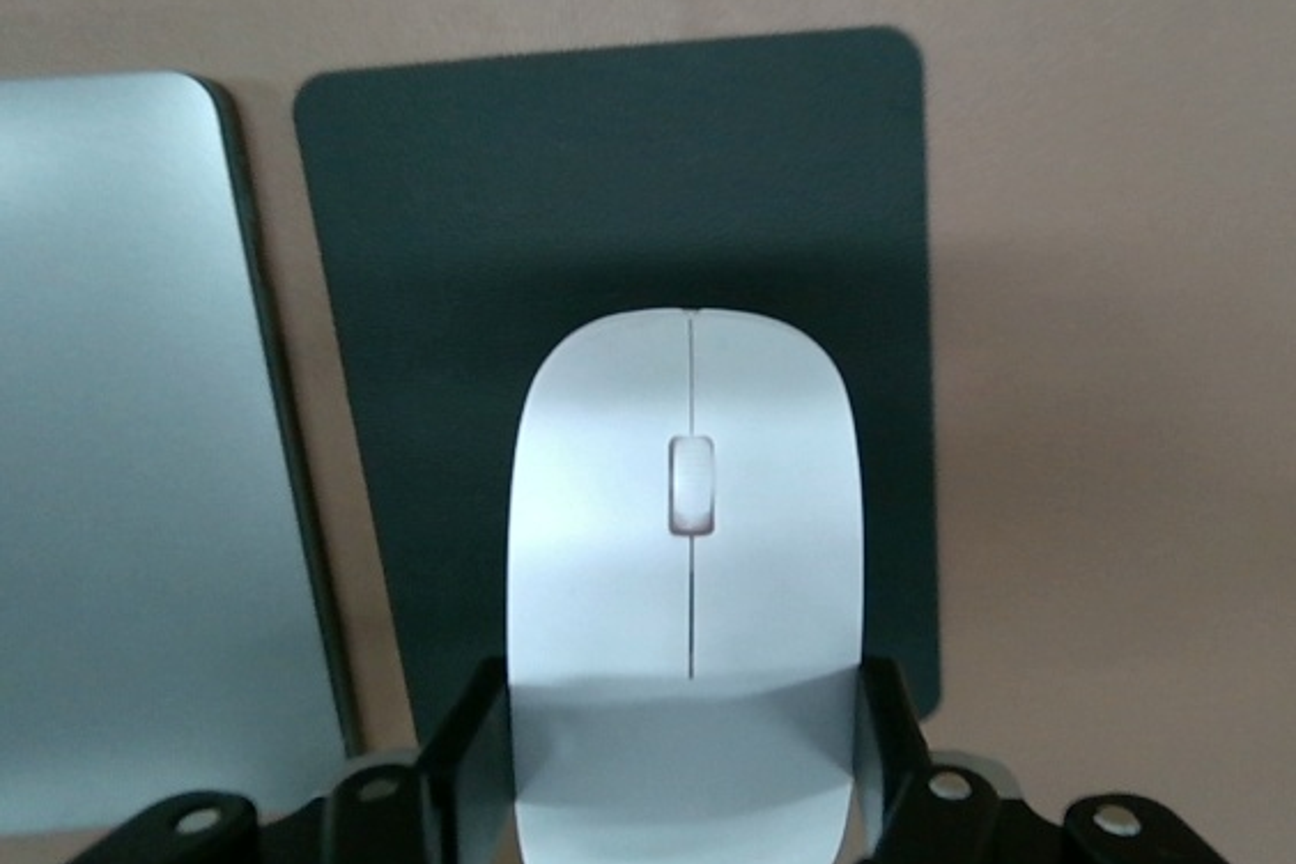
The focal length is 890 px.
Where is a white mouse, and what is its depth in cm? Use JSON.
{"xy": [685, 557], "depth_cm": 14.1}
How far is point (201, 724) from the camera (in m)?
0.260
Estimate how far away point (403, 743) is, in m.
0.272
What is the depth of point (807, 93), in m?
0.230
